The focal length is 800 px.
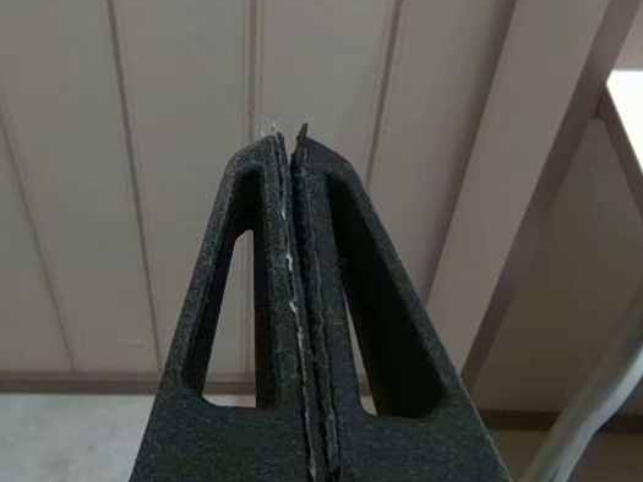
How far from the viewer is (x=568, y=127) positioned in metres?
0.555

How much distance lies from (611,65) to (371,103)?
263 mm

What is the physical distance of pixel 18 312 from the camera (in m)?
1.030

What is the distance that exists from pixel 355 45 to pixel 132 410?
2.469 feet

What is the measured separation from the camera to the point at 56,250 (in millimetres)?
918

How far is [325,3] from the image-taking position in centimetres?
64.6

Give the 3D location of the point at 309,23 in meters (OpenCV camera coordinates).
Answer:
(-0.011, -0.182, 0.662)

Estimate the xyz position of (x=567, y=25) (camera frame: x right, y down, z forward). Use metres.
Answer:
(0.158, -0.141, 0.533)

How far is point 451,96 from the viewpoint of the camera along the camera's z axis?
732 millimetres

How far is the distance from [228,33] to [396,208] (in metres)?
0.287

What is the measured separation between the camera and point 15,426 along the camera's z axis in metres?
1.192

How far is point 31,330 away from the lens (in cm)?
107.1

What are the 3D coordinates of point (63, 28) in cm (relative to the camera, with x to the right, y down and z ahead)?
(-22.3, -18.4, 65.8)

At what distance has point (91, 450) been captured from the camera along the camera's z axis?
3.863 feet

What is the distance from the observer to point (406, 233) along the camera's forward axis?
0.895 metres

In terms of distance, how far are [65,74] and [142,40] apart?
0.086m

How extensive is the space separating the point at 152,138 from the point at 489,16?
331 mm
